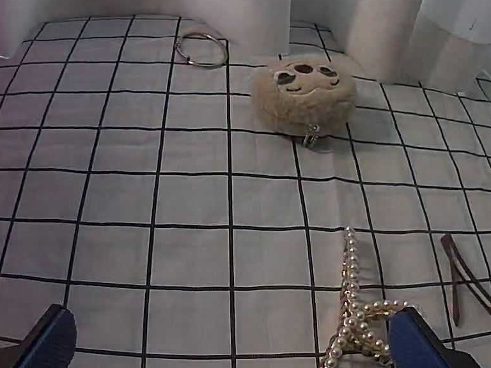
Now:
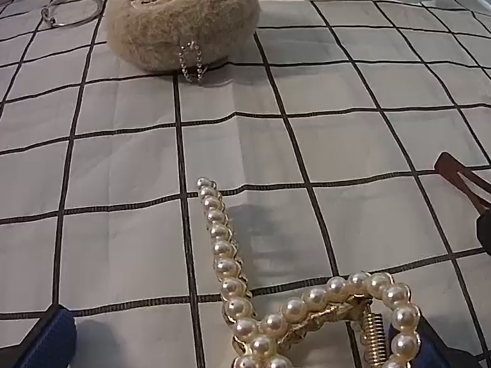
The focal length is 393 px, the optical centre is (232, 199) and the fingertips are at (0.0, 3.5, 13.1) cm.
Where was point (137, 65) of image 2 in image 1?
[271, 127]
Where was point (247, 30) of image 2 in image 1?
[347, 119]
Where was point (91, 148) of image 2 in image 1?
[245, 184]
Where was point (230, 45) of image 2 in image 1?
[335, 128]
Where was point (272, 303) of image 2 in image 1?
[363, 295]
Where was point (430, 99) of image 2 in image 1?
[447, 181]
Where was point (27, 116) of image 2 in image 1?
[187, 147]
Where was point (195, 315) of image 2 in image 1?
[313, 297]
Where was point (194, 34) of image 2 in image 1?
[319, 121]
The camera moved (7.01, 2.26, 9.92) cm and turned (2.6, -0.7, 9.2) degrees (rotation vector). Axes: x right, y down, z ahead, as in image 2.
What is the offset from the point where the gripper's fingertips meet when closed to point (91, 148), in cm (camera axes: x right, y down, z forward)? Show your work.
Match in image 1: (245, 184)
Lens distortion: small
With the camera's turn undone = (245, 184) rotated by (-2.6, 0.7, -9.2) degrees = (249, 199)
Shift in x = 249 - 91 = 158 px
Pixels from centre = 249 - 232 = 17 px
Depth = (focal length * move right - pixels from centre * move ahead) / shift = (393 * 7.01 - 17 * 9.92) / 158 = (2754.93 - 168.64) / 158 = 2586.29 / 158 = 16.4 cm
Right of the camera ≈ -6.2 cm
Down from the camera ≈ -2.2 cm
Offset = (right, down, depth) - fingertips = (-6.2, -2.2, 16.4) - (0.0, 3.5, 13.1) = (-6.2, -5.7, 3.3) cm
Would closing now pinch that exact spot? no
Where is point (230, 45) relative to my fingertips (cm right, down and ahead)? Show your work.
Match in image 1: (335, 128)
Lens distortion: small
With the camera's turn undone = (335, 128) rotated by (-2.6, 0.7, -9.2) degrees = (328, 130)
Shift in x = 328 - 230 = 98 px
Pixels from centre = 328 - 232 = 96 px
Depth = (focal length * move right - pixels from centre * move ahead) / shift = (393 * 7.01 - 96 * 9.92) / 98 = (2754.93 - 952.32) / 98 = 1802.61 / 98 = 18.4 cm
Right of the camera ≈ -0.1 cm
Down from the camera ≈ -7.6 cm
Offset = (right, down, depth) - fingertips = (-0.1, -7.6, 18.4) - (0.0, 3.5, 13.1) = (-0.1, -11.1, 5.3) cm
Would closing now pinch that exact spot? no
